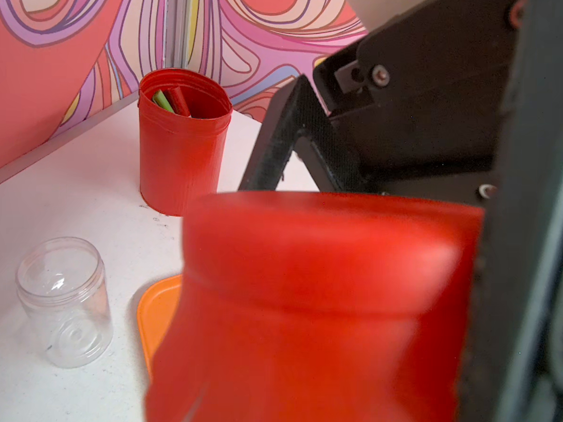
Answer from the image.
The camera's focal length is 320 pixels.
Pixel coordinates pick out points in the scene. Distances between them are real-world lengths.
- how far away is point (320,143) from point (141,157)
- 365 millimetres.
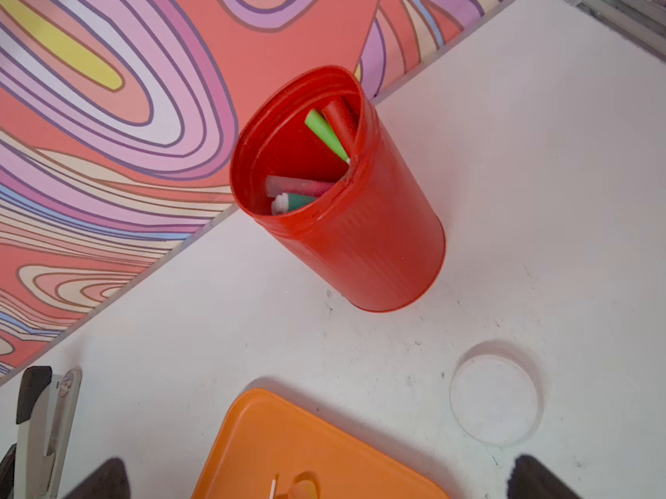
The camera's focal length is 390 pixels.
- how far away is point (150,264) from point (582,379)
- 556 millimetres.
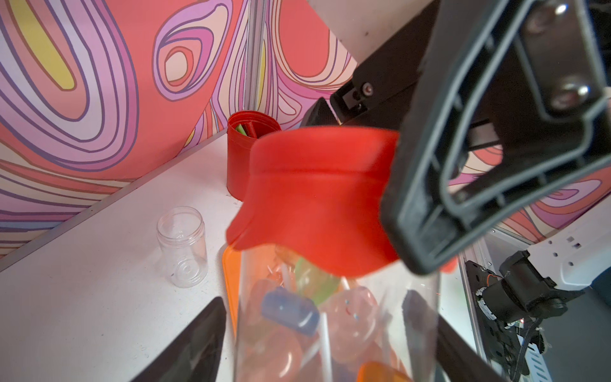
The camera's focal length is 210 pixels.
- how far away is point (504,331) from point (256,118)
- 627 millimetres.
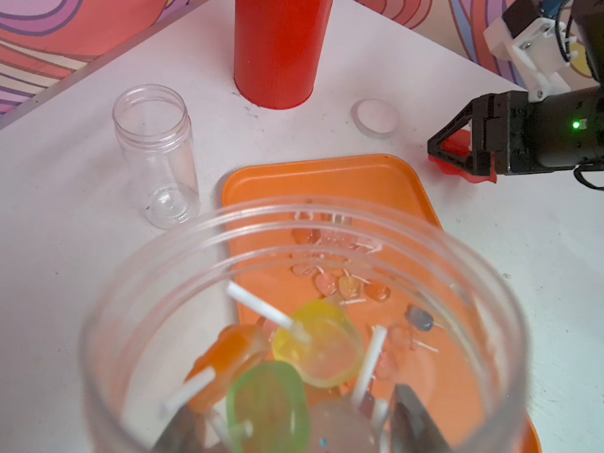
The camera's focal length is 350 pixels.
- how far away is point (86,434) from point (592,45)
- 426 millimetres.
